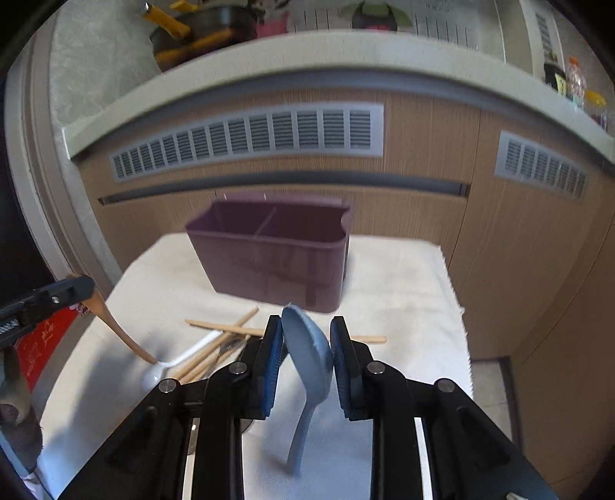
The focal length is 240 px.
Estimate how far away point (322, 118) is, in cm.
29.4
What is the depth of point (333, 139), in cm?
30.9
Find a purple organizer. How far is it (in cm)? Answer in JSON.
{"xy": [269, 265], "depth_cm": 24.6}
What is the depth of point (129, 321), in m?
0.276
